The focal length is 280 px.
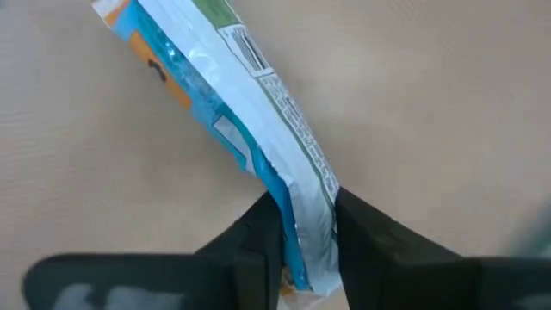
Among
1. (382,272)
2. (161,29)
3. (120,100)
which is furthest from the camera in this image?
(120,100)

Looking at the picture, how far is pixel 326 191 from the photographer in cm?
8.9

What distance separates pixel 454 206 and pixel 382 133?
5.3 cm

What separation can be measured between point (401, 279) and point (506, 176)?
117mm

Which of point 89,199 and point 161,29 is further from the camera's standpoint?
point 89,199

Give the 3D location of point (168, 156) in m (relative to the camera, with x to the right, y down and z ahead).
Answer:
(-0.044, 0.001, 0.115)

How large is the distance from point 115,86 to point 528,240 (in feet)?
0.679

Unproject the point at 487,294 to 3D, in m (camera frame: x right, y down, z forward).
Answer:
(0.027, 0.018, 0.035)

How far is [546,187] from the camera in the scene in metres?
0.135

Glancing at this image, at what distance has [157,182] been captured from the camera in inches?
4.61

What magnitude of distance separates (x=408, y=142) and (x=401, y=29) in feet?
0.156

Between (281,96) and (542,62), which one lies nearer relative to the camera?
(281,96)

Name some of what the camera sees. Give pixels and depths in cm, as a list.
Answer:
- blue-and-white bar [230, 129]: 8.5 cm

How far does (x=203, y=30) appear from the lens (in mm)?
82

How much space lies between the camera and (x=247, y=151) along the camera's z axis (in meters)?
0.085

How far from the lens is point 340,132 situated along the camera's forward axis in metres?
0.120

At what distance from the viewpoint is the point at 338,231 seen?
8.9 cm

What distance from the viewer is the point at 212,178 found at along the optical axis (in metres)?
0.119
